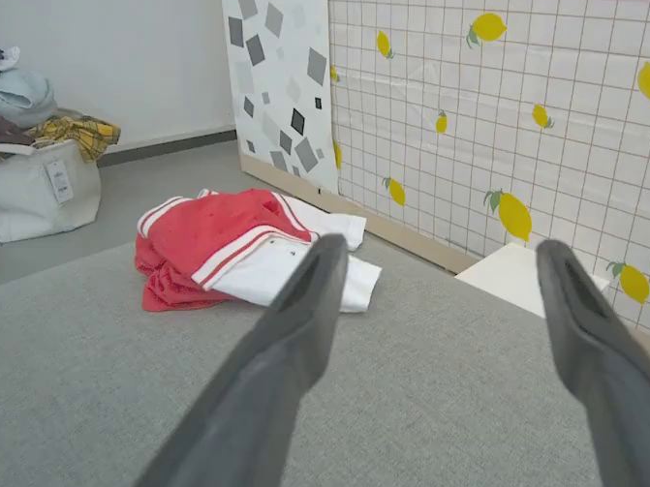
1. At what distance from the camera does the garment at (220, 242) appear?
About 41.9cm.
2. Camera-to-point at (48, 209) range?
About 141.2cm.
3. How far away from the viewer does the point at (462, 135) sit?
About 95.2cm.
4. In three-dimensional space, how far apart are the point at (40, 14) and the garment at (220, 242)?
About 160.8cm.
